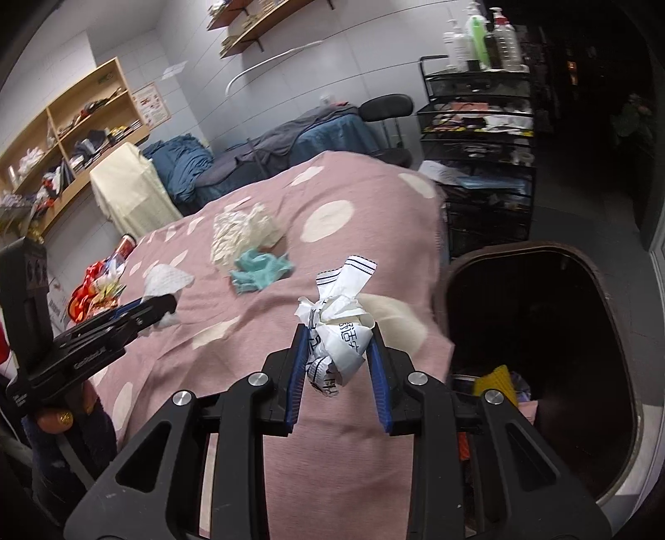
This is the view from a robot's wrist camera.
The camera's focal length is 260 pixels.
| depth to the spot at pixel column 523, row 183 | 59.1 centimetres |
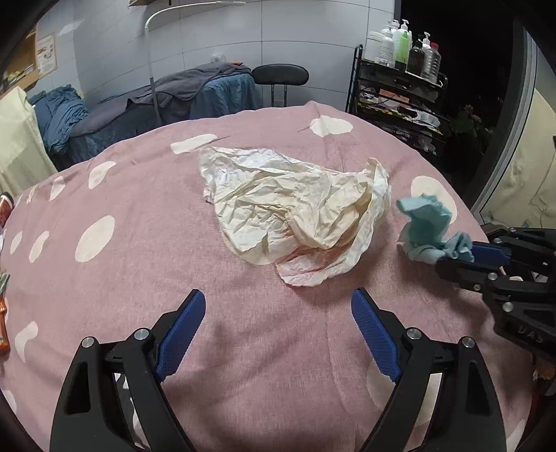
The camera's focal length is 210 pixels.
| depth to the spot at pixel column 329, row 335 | 15.0 centimetres |
